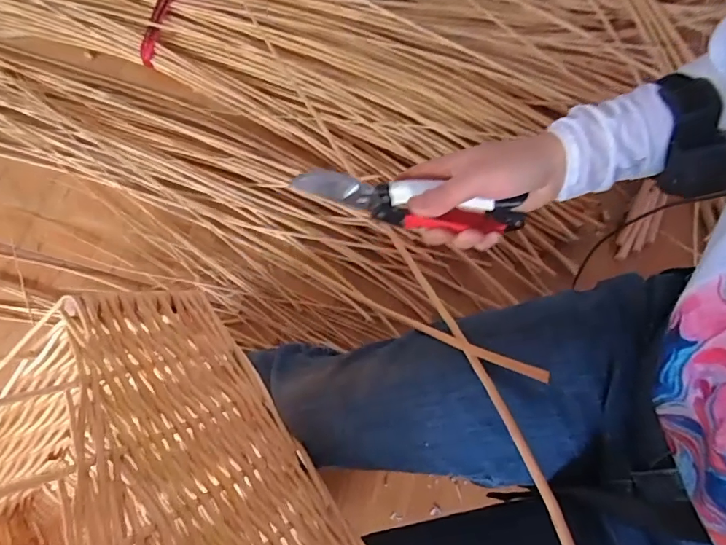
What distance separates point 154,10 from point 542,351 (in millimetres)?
1030

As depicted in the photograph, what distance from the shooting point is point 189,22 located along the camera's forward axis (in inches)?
39.08

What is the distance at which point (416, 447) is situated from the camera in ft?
1.409

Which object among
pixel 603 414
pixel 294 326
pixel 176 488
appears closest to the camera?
pixel 176 488

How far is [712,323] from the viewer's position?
0.994ft

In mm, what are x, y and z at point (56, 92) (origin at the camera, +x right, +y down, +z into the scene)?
(-653, -383, 1030)

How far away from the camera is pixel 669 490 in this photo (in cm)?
34.9

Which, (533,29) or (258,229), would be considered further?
(533,29)

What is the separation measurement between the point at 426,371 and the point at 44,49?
3.811 ft

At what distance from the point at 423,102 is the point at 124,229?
1.982 feet

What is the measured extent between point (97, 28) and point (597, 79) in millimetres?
1044

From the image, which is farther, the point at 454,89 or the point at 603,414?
the point at 454,89

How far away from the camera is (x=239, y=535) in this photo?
35.5cm

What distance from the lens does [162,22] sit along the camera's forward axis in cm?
100.1

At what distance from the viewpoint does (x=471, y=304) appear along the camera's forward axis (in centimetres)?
85.2

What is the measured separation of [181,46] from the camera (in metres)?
0.997

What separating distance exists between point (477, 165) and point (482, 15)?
79.4cm

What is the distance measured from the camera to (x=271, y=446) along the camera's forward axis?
0.436 meters

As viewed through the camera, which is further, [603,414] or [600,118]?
[603,414]

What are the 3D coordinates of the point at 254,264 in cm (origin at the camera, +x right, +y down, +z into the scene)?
(-19.4, -1.4, 86.7)

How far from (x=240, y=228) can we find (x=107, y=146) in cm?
33.8

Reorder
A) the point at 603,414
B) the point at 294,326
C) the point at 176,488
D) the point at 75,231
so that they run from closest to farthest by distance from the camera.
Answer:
the point at 176,488, the point at 603,414, the point at 294,326, the point at 75,231

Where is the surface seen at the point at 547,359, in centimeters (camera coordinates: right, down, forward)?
(16.5, 7.8, 43.1)
